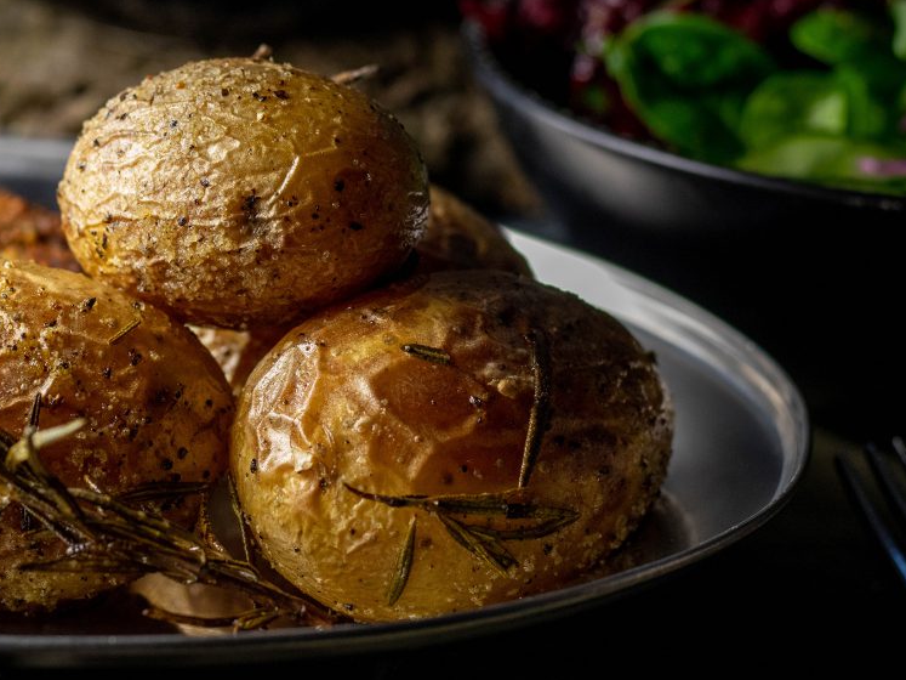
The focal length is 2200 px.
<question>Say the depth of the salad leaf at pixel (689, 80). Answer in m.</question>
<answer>I'd say 0.431 m.</answer>
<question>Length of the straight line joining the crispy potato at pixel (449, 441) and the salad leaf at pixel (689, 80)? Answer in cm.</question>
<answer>About 17.0 cm, straight-line.</answer>
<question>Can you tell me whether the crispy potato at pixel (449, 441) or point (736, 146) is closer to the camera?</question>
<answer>The nearer one is the crispy potato at pixel (449, 441).</answer>
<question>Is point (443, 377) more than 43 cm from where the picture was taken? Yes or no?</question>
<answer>no</answer>
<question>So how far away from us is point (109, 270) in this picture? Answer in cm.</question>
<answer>Looks like 30.1 cm.</answer>
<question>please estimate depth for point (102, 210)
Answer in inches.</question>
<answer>Close to 11.8 in.</answer>
